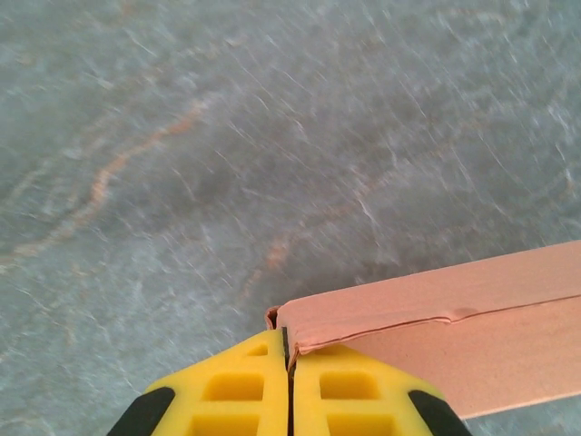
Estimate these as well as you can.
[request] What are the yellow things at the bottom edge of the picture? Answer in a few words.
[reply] Gripper fingers
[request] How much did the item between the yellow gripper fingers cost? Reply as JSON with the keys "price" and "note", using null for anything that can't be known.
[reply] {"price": null, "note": "The photo doesn't show what the item cost, so I can't tell."}
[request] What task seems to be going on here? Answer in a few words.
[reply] Gripping a flat cardboard piece
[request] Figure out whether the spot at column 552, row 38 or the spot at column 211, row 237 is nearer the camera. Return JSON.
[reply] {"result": "spot at column 211, row 237"}
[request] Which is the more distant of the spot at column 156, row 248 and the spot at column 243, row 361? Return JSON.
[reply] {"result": "spot at column 156, row 248"}
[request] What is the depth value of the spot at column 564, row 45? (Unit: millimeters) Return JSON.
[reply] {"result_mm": 246}
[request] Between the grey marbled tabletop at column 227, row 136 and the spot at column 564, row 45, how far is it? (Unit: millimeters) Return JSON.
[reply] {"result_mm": 240}
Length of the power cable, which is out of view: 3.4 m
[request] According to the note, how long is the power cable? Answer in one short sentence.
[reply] The power cable is 3.4 m long.
